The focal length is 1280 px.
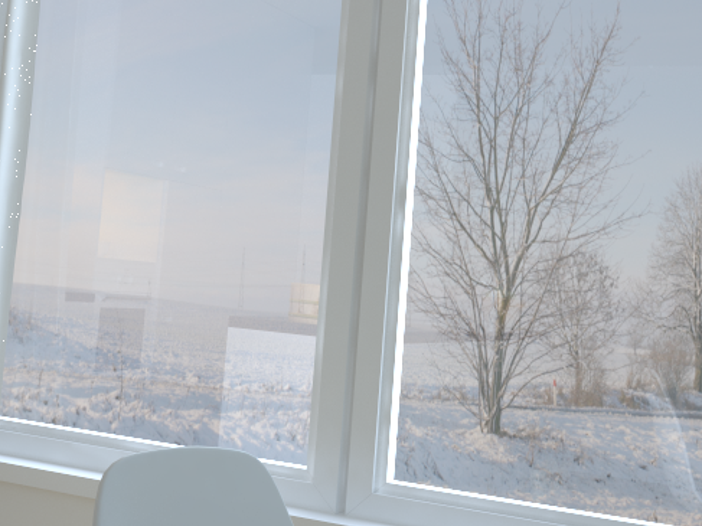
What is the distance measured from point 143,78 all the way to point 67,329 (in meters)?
0.73

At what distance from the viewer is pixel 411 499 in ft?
10.2

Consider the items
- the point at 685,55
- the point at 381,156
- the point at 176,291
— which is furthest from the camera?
the point at 176,291

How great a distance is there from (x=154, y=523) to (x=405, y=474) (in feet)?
5.78

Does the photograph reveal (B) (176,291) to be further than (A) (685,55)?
Yes

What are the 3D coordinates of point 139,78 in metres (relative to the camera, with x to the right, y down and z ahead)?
(-0.59, -0.51, 3.48)

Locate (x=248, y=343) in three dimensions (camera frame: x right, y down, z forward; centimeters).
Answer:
(-27, 21, 332)

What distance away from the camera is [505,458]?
3071mm

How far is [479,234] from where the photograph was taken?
10.2 feet

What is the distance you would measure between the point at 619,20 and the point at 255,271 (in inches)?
42.9

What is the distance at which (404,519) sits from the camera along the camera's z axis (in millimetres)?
3118

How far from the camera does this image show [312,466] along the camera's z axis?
323cm

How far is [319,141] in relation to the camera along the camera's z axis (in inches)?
129

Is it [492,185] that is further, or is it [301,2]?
[301,2]

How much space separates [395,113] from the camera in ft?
10.4

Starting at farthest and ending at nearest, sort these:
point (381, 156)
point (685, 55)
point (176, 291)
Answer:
1. point (176, 291)
2. point (381, 156)
3. point (685, 55)

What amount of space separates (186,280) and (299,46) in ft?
2.26

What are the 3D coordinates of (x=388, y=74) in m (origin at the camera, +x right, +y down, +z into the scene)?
(0.09, -0.47, 3.18)

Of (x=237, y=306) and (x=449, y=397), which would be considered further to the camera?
(x=237, y=306)

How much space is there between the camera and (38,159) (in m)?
3.59

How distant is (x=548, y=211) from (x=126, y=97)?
1212mm

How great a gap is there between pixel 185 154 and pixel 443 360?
2.91 feet

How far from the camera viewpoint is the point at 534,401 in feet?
10.0
